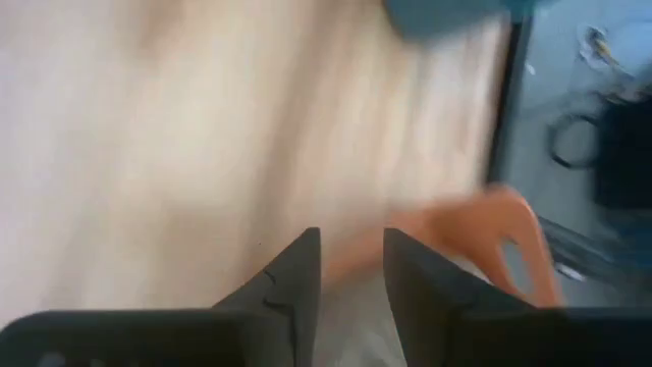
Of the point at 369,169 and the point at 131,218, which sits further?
the point at 369,169

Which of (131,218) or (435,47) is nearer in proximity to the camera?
(131,218)

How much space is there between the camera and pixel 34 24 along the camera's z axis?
0.738 feet

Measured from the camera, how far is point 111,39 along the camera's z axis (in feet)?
0.805

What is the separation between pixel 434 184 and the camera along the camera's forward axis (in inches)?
15.53

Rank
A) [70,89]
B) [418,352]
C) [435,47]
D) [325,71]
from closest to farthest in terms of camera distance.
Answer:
[418,352], [70,89], [325,71], [435,47]

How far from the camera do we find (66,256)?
0.236 metres

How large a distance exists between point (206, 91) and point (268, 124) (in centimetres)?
5.9

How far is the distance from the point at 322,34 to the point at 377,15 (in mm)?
77

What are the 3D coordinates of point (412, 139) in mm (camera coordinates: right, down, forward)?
(101, -53, 378)

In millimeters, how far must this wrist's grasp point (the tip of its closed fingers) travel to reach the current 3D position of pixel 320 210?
218

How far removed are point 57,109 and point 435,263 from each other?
274mm

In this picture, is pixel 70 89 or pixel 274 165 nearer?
pixel 70 89

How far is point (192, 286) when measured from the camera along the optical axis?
27.4 centimetres

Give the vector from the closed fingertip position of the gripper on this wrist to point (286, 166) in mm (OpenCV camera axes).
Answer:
(-45, -36, 201)

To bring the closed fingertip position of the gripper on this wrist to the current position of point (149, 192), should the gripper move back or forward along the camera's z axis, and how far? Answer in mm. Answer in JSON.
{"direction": "forward", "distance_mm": 150}

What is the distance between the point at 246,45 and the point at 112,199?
0.167 metres

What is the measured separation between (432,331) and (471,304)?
0.014 meters

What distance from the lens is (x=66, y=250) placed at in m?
0.236

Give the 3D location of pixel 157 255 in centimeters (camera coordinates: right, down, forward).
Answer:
(-13.3, 5.6, 26.2)

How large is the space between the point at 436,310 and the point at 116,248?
25.8cm

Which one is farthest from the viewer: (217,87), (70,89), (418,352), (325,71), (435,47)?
(435,47)

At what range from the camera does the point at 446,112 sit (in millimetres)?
402

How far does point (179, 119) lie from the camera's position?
0.268 metres

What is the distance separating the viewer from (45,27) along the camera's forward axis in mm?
228

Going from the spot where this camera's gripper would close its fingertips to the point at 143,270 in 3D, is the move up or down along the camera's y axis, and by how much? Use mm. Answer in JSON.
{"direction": "down", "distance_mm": 48}

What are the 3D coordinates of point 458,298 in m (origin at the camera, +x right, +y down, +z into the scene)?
(0.026, 0.022, 0.063)
